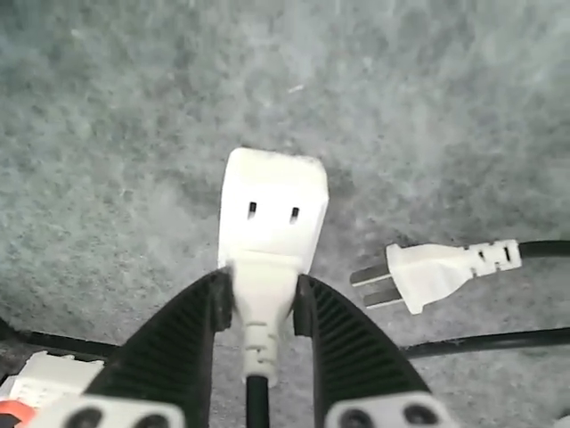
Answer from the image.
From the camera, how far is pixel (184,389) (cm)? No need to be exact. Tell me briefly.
The camera is separated from pixel (184,389) by 8 centimetres.
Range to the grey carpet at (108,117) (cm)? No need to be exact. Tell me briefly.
The distance from the camera to the grey carpet at (108,117) is 12 centimetres.
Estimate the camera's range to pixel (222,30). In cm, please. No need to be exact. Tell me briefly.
Pixel (222,30) is at a depth of 10 centimetres.
